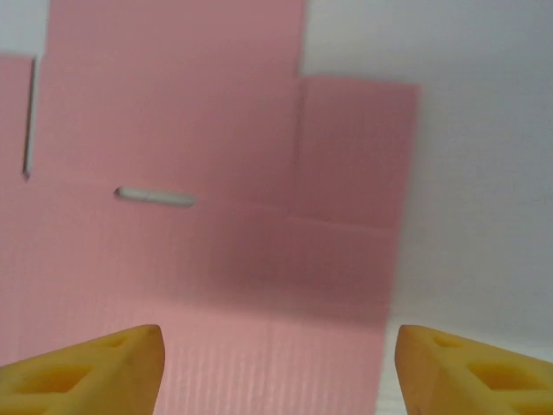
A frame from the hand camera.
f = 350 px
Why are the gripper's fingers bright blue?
The gripper's fingers are actually yellow, not blue.
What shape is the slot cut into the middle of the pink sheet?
Long and narrow
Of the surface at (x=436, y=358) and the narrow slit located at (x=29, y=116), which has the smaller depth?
the surface at (x=436, y=358)
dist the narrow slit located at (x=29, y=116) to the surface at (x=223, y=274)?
9.5 centimeters
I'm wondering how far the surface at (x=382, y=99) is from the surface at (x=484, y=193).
4.7 centimeters
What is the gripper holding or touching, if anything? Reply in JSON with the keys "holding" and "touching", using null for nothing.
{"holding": null, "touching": null}
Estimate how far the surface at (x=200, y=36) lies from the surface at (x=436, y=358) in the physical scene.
12.2 centimeters
